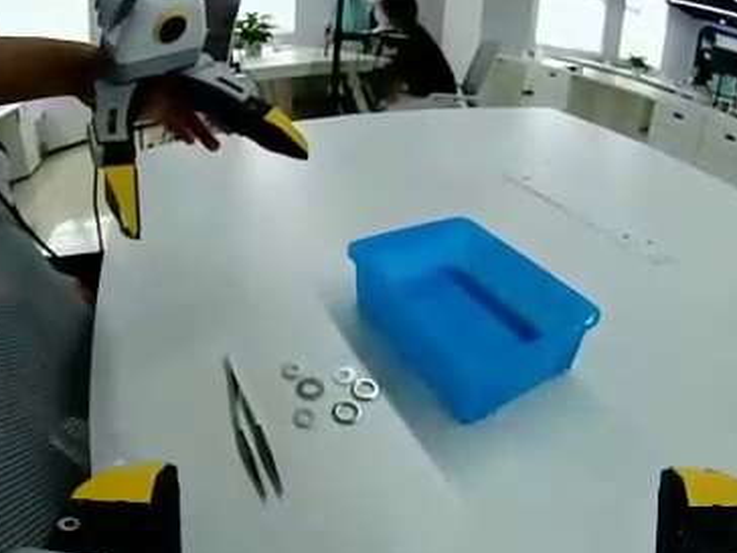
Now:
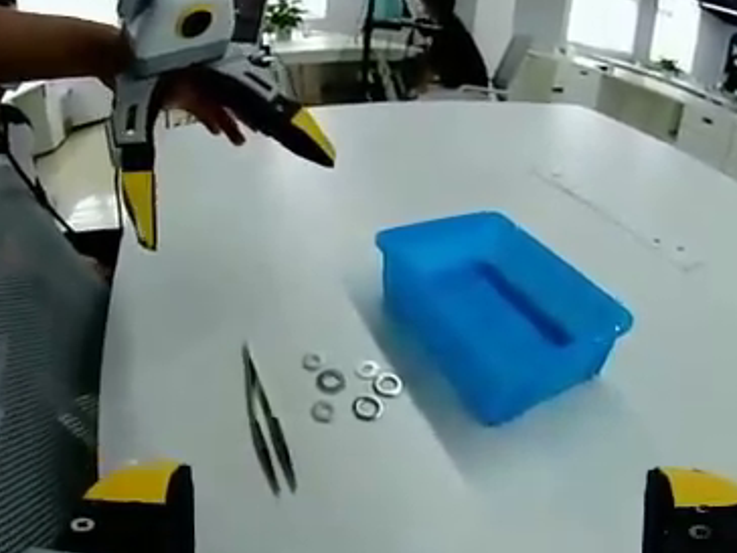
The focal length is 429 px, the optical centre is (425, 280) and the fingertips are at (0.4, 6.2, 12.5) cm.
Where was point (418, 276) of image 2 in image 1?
[390, 284]
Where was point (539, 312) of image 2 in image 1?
[510, 313]
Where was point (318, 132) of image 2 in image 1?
[292, 127]
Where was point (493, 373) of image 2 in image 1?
[466, 374]
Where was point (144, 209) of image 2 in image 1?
[127, 199]
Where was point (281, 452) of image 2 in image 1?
[266, 458]
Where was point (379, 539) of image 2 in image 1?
[363, 537]
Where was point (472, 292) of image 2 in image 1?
[445, 298]
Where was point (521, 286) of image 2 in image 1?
[492, 288]
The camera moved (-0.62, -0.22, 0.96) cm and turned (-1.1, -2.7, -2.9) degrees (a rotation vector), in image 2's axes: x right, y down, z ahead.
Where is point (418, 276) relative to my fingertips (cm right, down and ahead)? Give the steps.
Match in image 1: (390, 284)
Lens distortion: too large to triangulate
Estimated depth ≈ 28.5 cm
Right of the camera = (x − centre x) × depth / focal length = (418 − 425) × 28.5 / 429 = -0.5 cm
Down from the camera = (y − centre y) × depth / focal length = (276 − 280) × 28.5 / 429 = -0.3 cm
From the fingertips = (right, down, depth) − fingertips = (-0.5, -0.3, 28.5) − (0.4, 6.2, 12.5) = (-0.9, -6.5, 16.0) cm
If I closed now, would that point be between the fingertips? no
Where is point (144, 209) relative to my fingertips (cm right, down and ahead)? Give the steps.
Match in image 1: (127, 199)
Lens distortion: too large to triangulate
Estimated depth ≈ 20.4 cm
Right of the camera ≈ -16.0 cm
Down from the camera ≈ -4.0 cm
From the fingertips = (right, down, depth) − fingertips = (-16.0, -4.0, 20.4) − (0.4, 6.2, 12.5) = (-16.4, -10.2, 7.9) cm
If I closed now, would that point be between the fingertips? no
